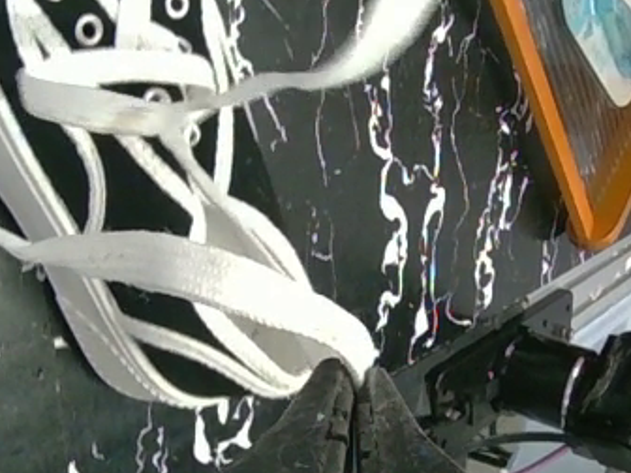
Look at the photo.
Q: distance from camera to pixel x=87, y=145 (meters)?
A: 0.251
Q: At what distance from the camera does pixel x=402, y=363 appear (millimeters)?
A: 501
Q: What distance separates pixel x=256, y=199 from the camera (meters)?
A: 0.291
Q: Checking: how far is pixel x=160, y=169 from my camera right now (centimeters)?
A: 25.5
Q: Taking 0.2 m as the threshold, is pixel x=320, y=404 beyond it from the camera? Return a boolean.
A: false
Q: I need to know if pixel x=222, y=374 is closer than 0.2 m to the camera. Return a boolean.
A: false
